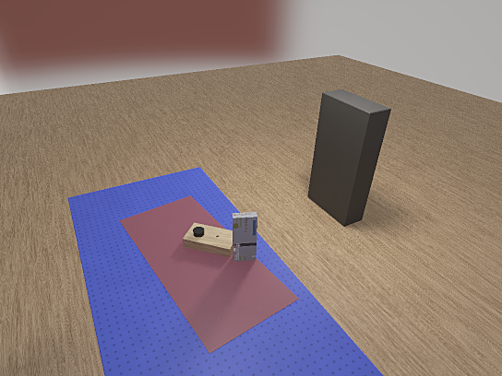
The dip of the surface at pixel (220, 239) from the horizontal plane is 1°.
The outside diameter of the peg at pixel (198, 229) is 35 mm.
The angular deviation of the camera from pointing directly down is 58°.
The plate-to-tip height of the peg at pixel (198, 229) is 16 mm.
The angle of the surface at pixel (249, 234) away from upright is 0°.
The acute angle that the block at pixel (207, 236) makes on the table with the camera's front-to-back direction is 74°.
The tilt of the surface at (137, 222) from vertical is 90°.
